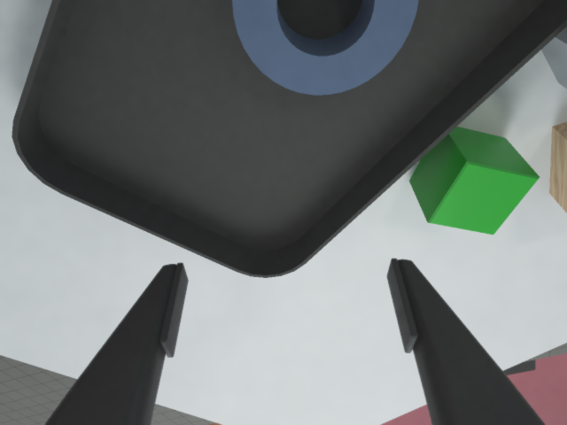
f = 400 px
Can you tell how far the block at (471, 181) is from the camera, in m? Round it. 0.16 m.
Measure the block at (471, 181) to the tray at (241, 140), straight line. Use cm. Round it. 10 cm.
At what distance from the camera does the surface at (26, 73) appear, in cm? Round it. 17 cm.
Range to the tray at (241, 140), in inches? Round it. 7 in.
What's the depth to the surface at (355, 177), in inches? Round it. 8 in.
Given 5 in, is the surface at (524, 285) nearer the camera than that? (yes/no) No.
